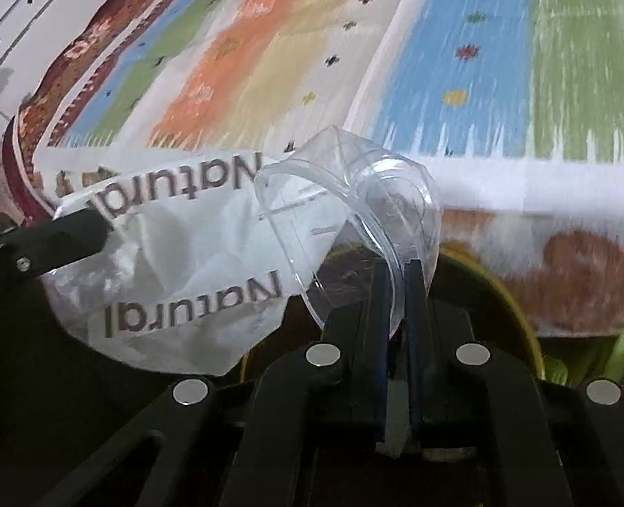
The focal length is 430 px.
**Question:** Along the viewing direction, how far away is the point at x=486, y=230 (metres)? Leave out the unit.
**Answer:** 0.278

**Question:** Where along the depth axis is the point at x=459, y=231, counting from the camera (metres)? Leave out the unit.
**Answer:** 0.292

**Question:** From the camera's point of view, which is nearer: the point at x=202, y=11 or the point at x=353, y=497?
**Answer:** point at x=353, y=497

